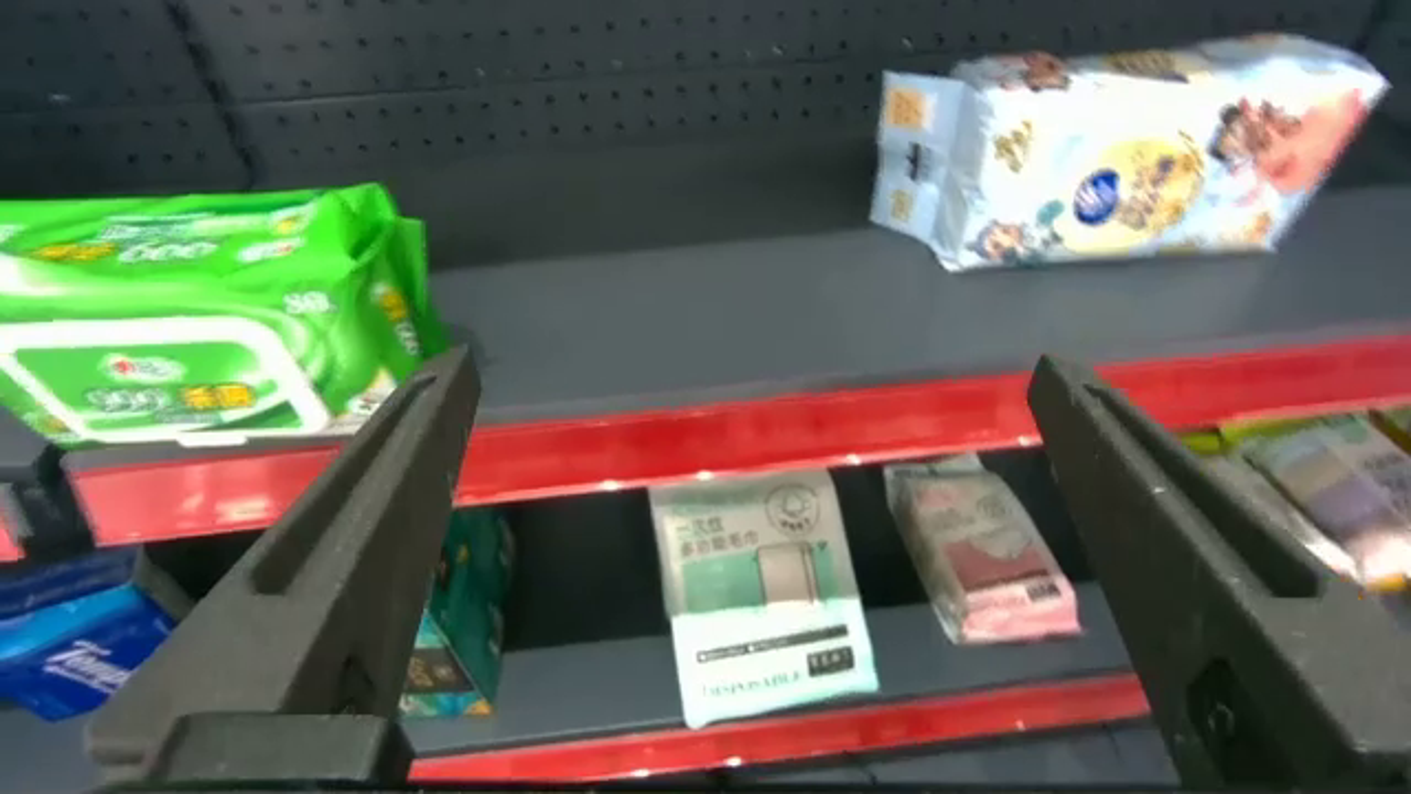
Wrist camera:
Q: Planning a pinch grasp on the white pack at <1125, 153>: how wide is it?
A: Probably around 10.9 centimeters.
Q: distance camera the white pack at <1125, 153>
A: Depth: 37.5 centimeters.
